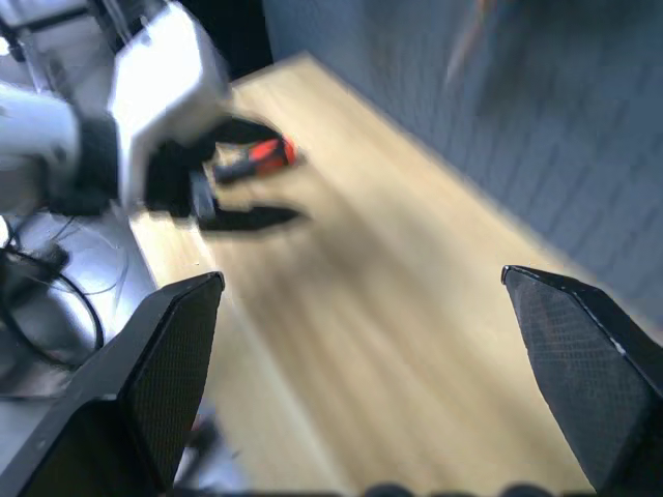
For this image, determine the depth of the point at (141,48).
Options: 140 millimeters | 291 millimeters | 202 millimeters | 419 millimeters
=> 202 millimeters
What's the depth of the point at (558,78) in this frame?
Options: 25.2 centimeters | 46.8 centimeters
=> 25.2 centimeters
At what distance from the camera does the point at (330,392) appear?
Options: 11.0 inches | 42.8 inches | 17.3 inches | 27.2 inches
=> 11.0 inches
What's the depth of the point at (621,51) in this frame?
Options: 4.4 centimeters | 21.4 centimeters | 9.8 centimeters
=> 21.4 centimeters
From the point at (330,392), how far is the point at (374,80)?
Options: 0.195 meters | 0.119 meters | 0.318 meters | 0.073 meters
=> 0.318 meters
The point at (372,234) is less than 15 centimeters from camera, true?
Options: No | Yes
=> No
